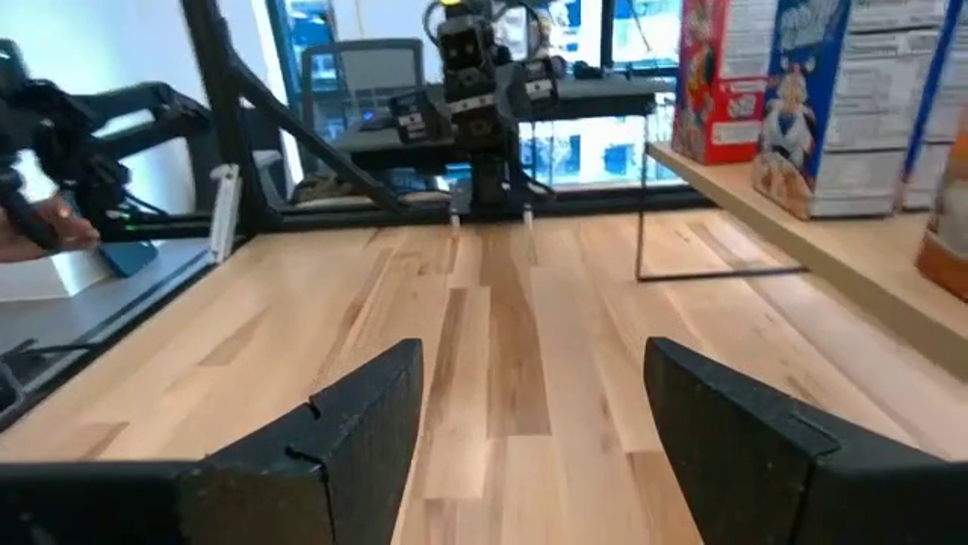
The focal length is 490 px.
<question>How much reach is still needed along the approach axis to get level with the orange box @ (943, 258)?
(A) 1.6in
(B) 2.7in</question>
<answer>(B) 2.7in</answer>
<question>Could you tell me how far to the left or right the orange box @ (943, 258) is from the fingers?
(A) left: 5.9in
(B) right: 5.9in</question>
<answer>(B) right: 5.9in</answer>
